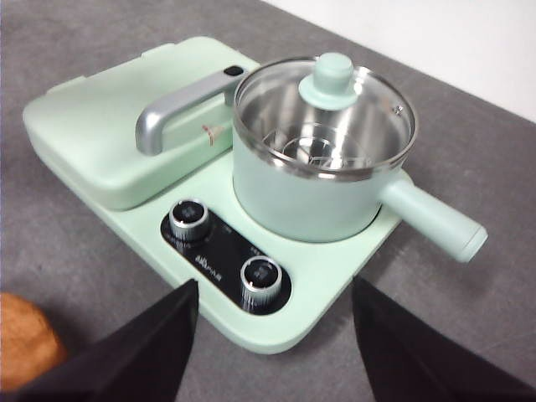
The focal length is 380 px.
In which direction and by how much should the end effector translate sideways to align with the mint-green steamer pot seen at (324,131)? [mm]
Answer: 50 to the right
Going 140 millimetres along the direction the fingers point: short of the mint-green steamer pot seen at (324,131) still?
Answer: Yes
